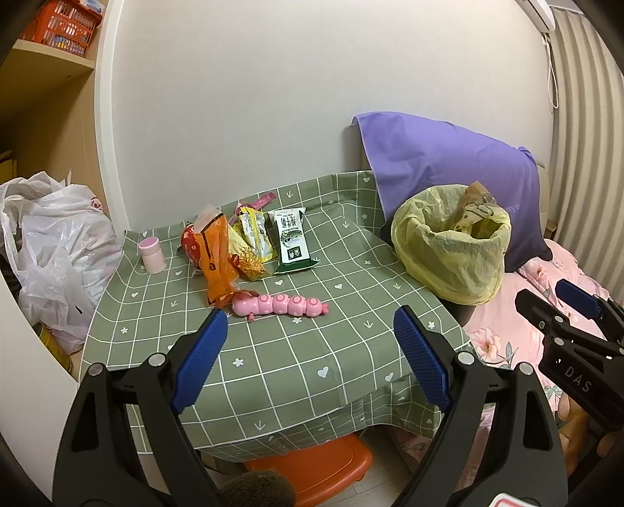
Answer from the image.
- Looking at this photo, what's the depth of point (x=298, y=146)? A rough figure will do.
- 53 cm
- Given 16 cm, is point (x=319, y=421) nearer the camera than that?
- nope
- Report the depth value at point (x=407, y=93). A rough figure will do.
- 53 cm
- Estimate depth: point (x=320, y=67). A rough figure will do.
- 44 cm
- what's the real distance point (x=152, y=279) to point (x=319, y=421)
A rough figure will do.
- 44 cm
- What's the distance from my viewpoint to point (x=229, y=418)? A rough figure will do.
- 23 cm
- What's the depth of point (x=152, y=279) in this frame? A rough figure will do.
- 42 cm
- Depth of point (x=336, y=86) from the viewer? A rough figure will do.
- 48 cm
